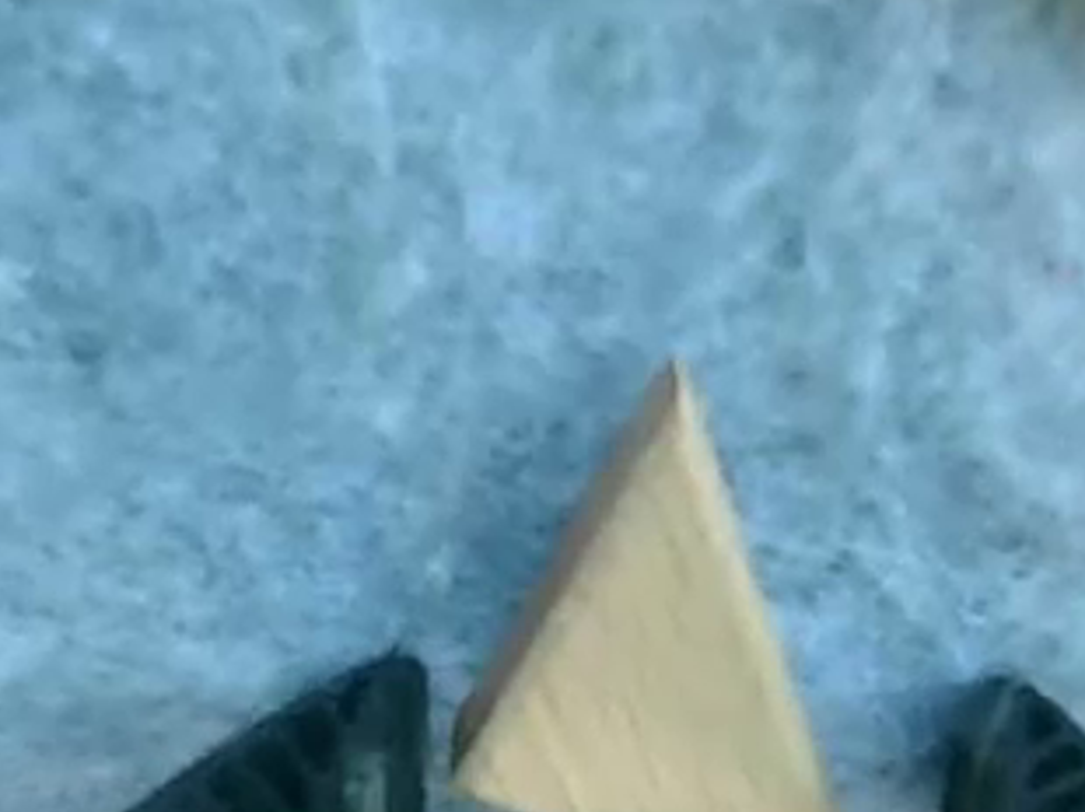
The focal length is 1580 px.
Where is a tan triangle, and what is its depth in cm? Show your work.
Pixel: (635, 722)
Endpoints: (455, 749), (776, 639)
Span in the image = sqrt((776 - 455)**2 + (749 - 639)**2) = 339 px
Physical span ~ 2.3 cm
Depth = focal length * physical span / span in the image = 1580 * 2.3 / 339 = 10.7 cm
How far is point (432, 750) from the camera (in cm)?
11.2
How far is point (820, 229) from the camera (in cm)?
9.7
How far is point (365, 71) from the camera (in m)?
0.092
